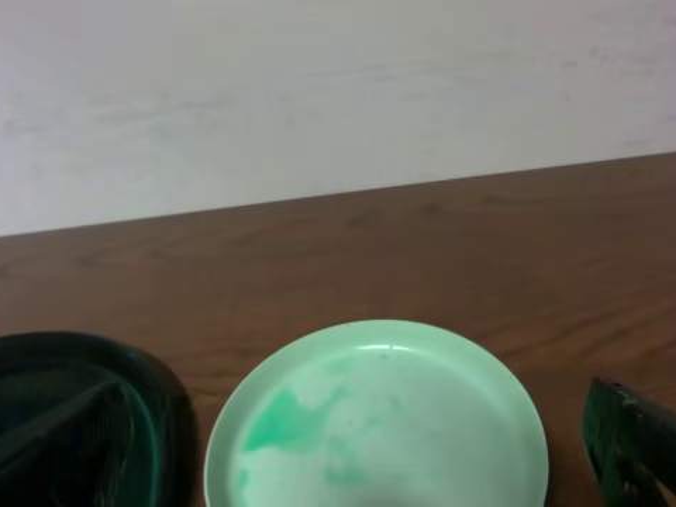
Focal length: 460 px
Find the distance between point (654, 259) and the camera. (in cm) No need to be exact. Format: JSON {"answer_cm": 40}
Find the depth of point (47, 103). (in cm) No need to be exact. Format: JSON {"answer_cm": 56}
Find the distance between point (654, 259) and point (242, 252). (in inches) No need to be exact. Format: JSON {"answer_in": 16}
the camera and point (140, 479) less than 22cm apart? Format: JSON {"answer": false}
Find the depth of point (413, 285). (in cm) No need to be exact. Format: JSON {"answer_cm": 42}
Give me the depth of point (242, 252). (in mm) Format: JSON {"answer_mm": 520}
